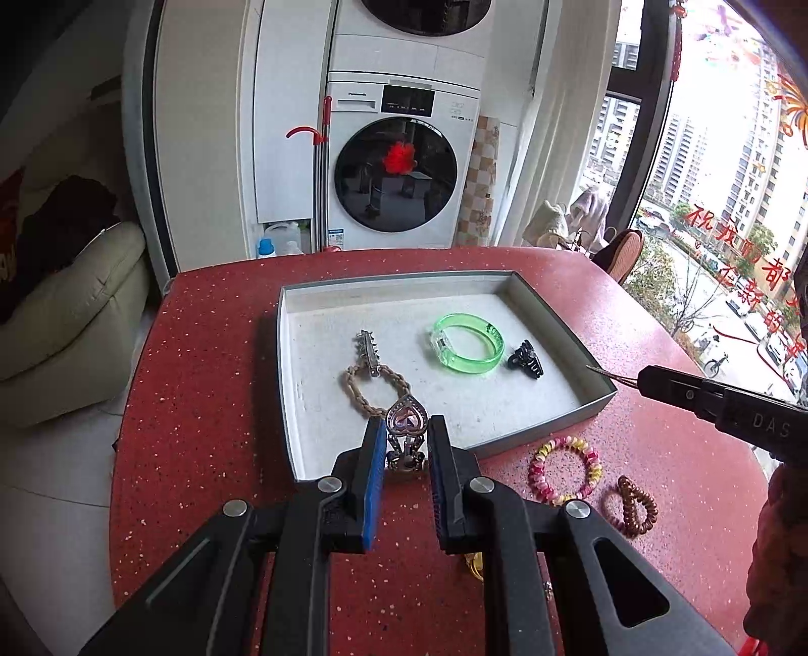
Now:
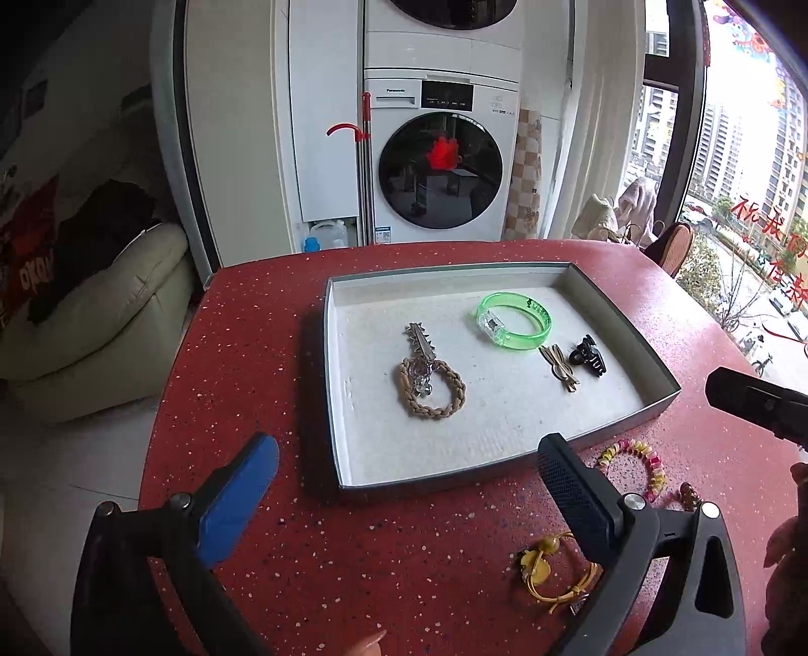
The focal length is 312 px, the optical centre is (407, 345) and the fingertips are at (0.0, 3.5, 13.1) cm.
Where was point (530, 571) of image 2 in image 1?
[472, 556]
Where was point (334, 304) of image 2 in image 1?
[286, 311]
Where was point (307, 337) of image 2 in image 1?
[261, 342]
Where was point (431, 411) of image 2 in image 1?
[377, 410]
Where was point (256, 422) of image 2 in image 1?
[216, 423]
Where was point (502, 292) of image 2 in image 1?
[447, 300]
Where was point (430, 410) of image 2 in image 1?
[376, 410]
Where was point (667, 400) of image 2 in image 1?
[604, 399]
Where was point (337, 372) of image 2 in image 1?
[289, 376]
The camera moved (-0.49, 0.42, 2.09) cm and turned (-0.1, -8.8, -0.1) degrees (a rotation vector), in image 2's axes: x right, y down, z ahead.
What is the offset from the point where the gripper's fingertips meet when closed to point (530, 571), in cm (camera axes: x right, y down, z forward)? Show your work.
In image 1: (472, 556)
Lens distortion: too large to triangulate
Depth ≈ 13.7 cm
Right of the camera ≈ 7.2 cm
Down from the camera ≈ 13.3 cm
Offset = (right, down, depth) - fingertips = (7.2, 13.3, 13.7) - (0.0, 3.5, 13.1) = (7.2, 9.8, 0.6) cm
If I closed now, would that point be between the fingertips? no
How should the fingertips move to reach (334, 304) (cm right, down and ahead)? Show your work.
In image 1: (286, 311)
Lens distortion: small
Corrected for the turn = (286, 311) rotated by (0.1, 8.8, 0.1) degrees = (338, 312)
Parallax in y = 312 - 304 = 8 px, too small to triangulate
Depth ≈ 30.9 cm
Right of the camera ≈ -7.4 cm
Down from the camera ≈ -4.1 cm
Offset = (right, down, depth) - fingertips = (-7.4, -4.1, 30.9) - (0.0, 3.5, 13.1) = (-7.4, -7.6, 17.8) cm
If I closed now, would that point be between the fingertips? no
